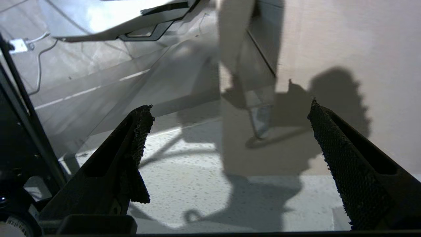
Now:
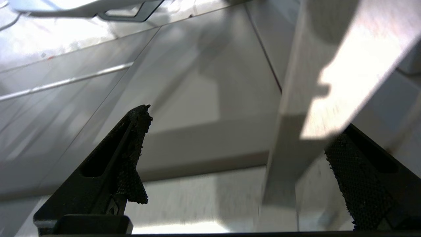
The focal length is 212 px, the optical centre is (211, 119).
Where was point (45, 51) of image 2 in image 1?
[71, 75]
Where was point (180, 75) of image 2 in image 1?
[189, 70]
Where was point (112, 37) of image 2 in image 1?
[129, 58]
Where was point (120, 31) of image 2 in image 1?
[135, 53]
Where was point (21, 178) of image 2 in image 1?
[68, 141]
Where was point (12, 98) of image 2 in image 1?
[48, 106]
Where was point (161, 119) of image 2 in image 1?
[176, 94]
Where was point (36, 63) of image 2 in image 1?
[63, 84]
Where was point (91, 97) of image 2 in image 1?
[116, 93]
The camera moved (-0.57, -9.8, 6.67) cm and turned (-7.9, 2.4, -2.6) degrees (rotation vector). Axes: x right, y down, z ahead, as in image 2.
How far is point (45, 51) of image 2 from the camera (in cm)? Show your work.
Same point in image 1: (71, 75)
Lens distortion: small
Without the rotation = (71, 75) rotated by (7.9, -2.4, 2.6) degrees = (55, 34)
Shift in y = 34 - 51 = -17 px
Pixels from centre = 34 - 119 = -85 px
Depth = (focal length * move down - pixels from centre * move ahead) / shift = (212 * (-9.8) - (-85) * 6.67) / (-17) = (-2077.6 - (-566.95)) / (-17) = -1510.65 / (-17) = 88.9 cm
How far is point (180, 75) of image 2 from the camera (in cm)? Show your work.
Same point in image 1: (189, 70)
Lens distortion: small
Without the rotation = (189, 70) rotated by (7.9, -2.4, 2.6) degrees = (182, 36)
Shift in y = 36 - 75 = -39 px
Pixels from centre = 36 - 119 = -83 px
Depth = (focal length * move down - pixels from centre * move ahead) / shift = (212 * (-9.8) - (-83) * 6.67) / (-39) = (-2077.6 - (-553.61)) / (-39) = -1523.99 / (-39) = 39.1 cm
